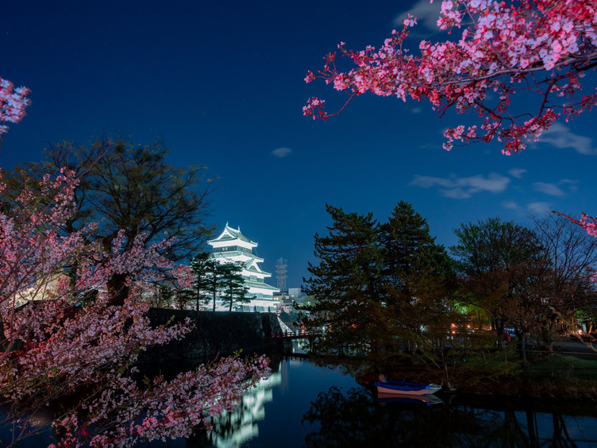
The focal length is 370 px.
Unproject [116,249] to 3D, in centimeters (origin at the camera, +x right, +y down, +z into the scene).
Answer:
(-570, 77, 1167)

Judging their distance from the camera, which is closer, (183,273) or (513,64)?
(513,64)

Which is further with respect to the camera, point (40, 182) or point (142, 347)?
point (40, 182)

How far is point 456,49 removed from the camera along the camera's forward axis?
375 centimetres

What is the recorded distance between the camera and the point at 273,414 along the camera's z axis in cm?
1525

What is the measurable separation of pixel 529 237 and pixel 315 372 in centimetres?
1557

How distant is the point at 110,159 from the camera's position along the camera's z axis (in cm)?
1557

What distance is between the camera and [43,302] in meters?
6.90

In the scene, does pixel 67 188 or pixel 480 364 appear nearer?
pixel 67 188

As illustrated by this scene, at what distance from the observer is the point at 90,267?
34.6ft

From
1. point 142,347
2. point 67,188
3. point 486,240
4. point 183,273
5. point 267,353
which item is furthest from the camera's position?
point 267,353

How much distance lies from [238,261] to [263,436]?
4032 cm

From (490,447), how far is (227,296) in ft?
95.9

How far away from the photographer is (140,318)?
8913 millimetres

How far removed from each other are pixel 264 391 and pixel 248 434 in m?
6.59

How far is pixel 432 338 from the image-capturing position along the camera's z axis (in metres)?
15.1

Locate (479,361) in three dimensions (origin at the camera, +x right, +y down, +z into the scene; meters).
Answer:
(7.66, 5.76, 15.91)

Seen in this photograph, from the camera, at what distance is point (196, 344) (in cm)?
2584

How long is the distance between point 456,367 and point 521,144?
47.8ft

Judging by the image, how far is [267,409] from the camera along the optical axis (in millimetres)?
15901

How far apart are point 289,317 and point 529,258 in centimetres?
4257

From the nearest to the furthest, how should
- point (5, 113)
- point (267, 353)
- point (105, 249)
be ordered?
point (5, 113) → point (105, 249) → point (267, 353)

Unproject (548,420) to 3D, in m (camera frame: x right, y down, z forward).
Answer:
(8.39, 6.59, 12.73)
